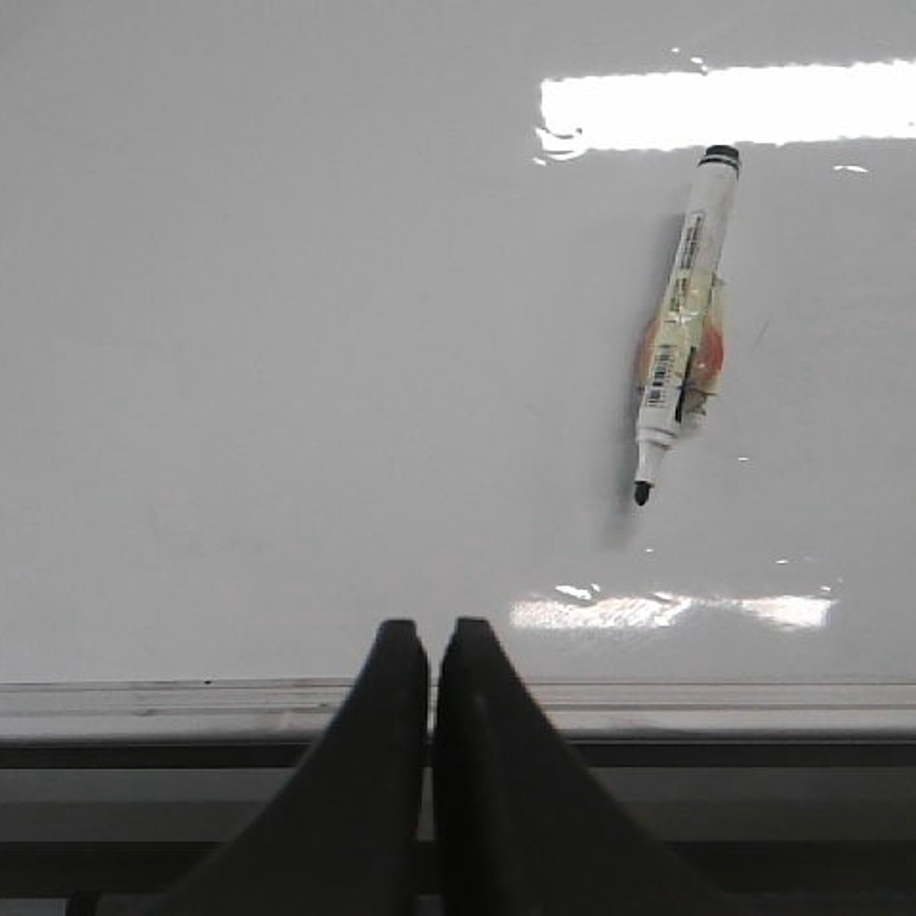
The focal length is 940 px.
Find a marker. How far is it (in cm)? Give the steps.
Location: (682, 348)
Endpoints: (653, 320), (719, 330)
Size in the image = √((719 - 653)² + (330 - 320)²) = 67 px
Real size ≈ 2.5 cm
Distance = focal length × real size / size in the image = 940 × 2.5 / 67 = 35.1 cm
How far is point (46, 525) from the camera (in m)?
0.340
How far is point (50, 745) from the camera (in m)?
0.316
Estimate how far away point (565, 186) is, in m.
0.376
